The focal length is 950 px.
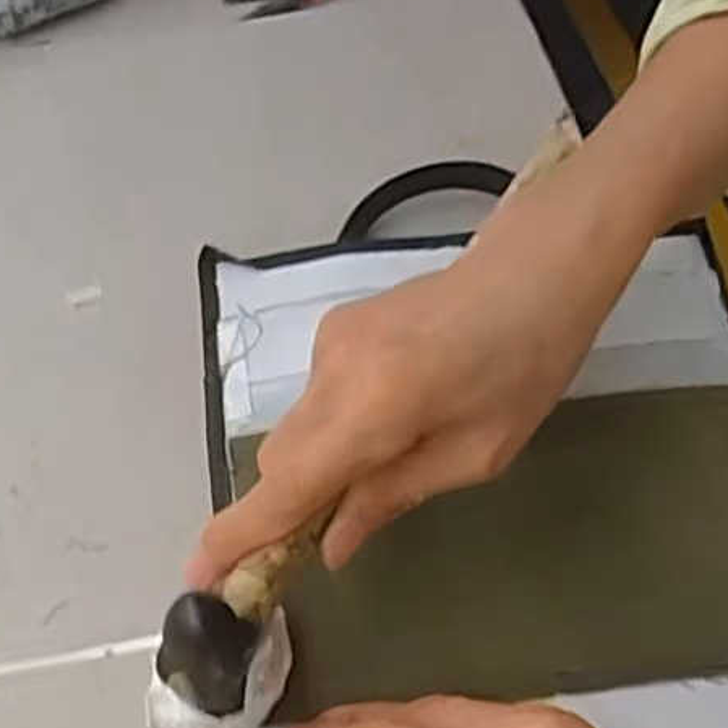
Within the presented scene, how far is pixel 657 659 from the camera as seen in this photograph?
332 millimetres

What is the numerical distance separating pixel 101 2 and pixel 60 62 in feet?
0.152

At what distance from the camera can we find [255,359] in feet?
1.338

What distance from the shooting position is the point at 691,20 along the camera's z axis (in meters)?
0.394

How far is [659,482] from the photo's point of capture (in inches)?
15.05

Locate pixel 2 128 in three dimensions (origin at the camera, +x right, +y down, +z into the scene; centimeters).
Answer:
(-20.1, -12.6, 54.7)

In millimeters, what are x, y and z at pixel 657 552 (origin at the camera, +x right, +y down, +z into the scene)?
(112, 73, 364)

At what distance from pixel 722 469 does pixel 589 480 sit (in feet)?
0.167

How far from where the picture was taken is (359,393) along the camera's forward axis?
0.938ft

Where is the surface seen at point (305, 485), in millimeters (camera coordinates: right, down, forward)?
(-18, 38, 284)

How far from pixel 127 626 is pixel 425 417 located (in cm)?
13.9

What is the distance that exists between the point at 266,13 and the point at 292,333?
10.20 inches

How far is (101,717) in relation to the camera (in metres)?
0.311

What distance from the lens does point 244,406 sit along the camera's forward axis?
395mm

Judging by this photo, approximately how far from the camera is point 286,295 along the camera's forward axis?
42.9 cm

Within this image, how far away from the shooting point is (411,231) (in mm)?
485

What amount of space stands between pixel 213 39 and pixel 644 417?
1.118 feet

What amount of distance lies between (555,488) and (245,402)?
131 millimetres
